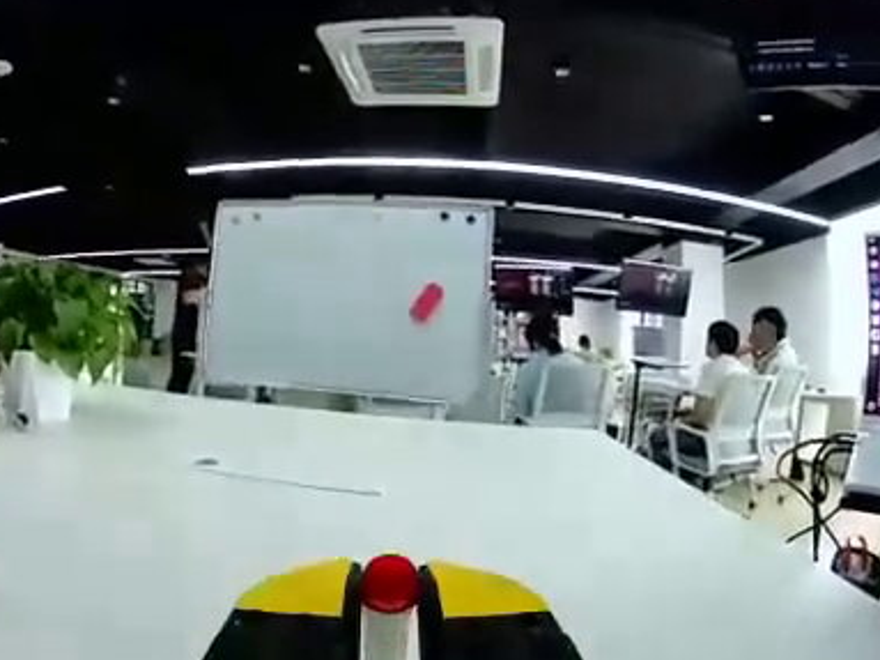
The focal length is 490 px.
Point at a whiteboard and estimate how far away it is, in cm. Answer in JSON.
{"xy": [318, 279], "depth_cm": 149.3}
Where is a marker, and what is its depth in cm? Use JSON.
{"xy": [389, 578], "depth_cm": 10.5}
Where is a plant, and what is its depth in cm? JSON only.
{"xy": [67, 313], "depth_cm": 69.9}
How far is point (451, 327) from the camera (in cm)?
142.1
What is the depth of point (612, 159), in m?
3.735
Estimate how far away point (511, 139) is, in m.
3.620
